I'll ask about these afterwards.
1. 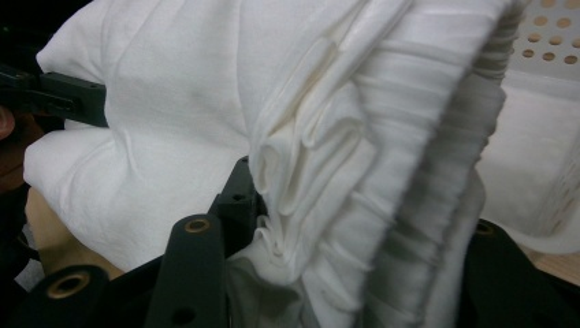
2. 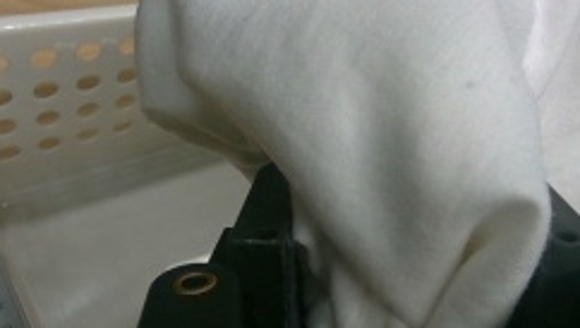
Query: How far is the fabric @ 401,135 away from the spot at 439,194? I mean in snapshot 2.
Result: 1.0 centimeters.
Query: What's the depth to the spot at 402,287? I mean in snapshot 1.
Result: 5.9 centimeters.
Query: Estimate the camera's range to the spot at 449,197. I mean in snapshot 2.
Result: 7.0 centimeters.
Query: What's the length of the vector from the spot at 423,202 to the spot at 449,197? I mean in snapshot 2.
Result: 0.4 centimeters.
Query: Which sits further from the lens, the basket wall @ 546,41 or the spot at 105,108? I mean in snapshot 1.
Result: The basket wall @ 546,41.
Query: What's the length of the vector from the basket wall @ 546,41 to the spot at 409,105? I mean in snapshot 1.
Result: 29.3 centimeters.
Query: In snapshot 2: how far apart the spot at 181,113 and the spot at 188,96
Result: 0.4 centimeters.
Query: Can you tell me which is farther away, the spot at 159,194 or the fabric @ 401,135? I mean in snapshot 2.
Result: The spot at 159,194.
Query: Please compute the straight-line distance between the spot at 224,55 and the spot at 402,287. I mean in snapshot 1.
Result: 8.5 centimeters.
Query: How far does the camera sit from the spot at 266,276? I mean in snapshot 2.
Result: 7.8 centimeters.
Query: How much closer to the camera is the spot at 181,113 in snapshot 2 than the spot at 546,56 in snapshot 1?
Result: 17.1 centimeters.
